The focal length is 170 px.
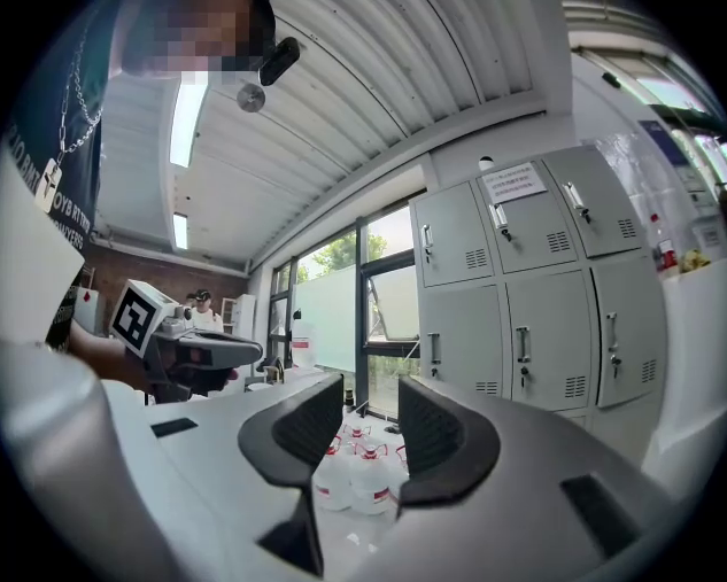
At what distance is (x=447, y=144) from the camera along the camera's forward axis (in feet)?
3.738

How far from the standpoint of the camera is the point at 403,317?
5.356 feet

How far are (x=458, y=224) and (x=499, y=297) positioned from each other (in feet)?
1.046

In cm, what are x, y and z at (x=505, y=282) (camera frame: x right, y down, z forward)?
(46.3, -2.5, 46.7)

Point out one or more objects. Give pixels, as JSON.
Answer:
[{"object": "lockers", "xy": [536, 295]}]

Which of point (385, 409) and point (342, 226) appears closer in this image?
point (385, 409)

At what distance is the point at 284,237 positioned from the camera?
263.8cm

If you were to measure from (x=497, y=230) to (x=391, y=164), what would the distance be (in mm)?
1348

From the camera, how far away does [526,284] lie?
16.49 inches

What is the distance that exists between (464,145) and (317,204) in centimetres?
175.6

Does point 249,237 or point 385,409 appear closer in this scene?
point 385,409

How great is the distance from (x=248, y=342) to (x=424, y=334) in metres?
0.581

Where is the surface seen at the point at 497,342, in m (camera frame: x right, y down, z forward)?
(0.422, 0.164, 0.451)

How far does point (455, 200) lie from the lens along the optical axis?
2.033 ft

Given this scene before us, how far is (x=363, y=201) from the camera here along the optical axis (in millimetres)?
1771

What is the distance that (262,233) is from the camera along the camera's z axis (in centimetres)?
283.0

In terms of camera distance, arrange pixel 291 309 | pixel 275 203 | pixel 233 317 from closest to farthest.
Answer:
pixel 275 203, pixel 291 309, pixel 233 317

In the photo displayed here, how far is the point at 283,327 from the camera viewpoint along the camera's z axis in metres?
3.133
